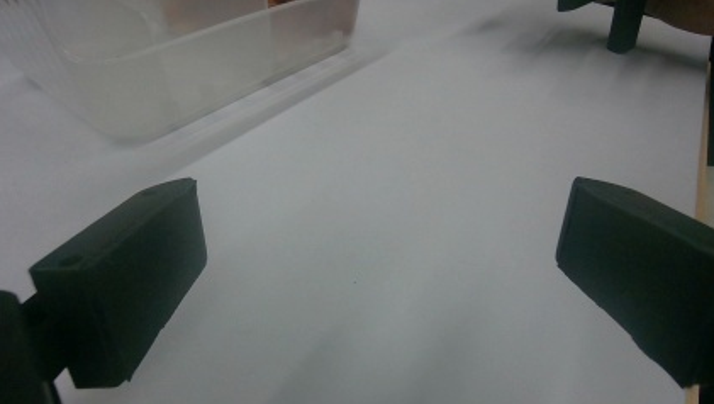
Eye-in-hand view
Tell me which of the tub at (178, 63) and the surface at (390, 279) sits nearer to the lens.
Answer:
the surface at (390, 279)
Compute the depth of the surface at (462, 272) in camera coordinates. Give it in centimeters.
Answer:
approx. 16.4 cm
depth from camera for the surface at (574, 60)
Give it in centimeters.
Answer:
approx. 35.7 cm
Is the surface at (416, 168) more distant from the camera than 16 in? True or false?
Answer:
false
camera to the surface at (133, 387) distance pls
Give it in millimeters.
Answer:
approx. 118 mm
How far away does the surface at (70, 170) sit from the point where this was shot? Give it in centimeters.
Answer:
approx. 18.6 cm
